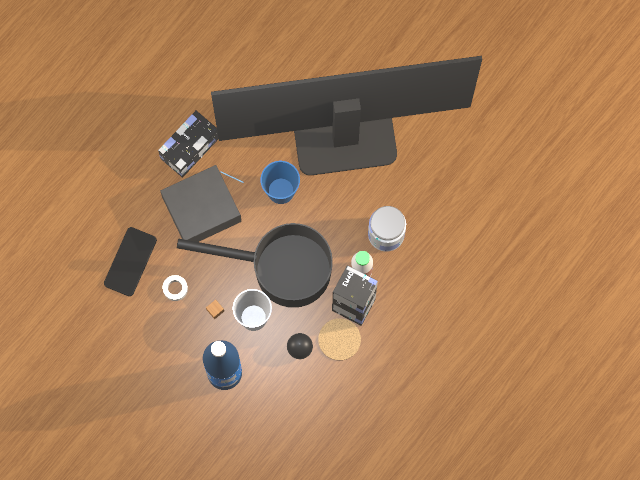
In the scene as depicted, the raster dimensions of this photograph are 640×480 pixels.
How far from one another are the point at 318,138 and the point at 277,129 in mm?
144

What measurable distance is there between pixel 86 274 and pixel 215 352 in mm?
481

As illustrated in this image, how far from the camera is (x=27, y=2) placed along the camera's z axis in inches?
188.78

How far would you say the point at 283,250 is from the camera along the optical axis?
15.296 feet

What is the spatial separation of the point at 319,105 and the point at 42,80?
686 mm

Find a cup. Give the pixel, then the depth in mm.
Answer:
(280, 181), 4697 mm

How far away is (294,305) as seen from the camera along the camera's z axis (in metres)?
4.609

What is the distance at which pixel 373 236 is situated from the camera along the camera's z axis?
458.1cm

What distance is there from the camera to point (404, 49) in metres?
4.771

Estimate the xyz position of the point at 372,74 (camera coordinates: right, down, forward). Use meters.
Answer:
(0.106, -0.336, 4.308)

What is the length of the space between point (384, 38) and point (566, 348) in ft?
2.651

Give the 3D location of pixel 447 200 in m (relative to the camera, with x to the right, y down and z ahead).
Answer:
(0.282, -0.087, 4.692)

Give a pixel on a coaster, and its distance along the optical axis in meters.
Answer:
(339, 339), 4.618 meters

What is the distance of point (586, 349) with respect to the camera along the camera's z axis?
181.78 inches

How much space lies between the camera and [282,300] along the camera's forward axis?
4567 mm

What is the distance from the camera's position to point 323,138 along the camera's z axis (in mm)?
4713
